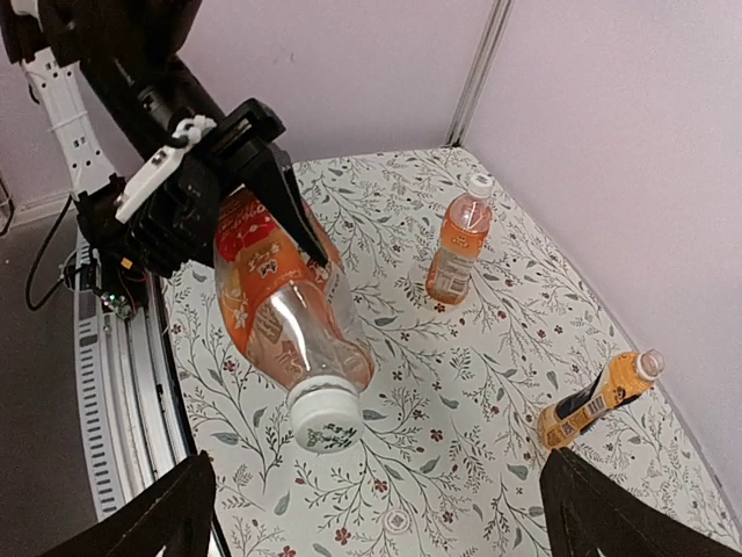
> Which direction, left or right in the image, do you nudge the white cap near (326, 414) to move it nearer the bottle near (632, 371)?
Right
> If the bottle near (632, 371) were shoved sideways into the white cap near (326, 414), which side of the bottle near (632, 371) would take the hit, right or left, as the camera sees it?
Left
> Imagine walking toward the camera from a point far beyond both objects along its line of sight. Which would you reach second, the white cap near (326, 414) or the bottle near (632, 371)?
The white cap
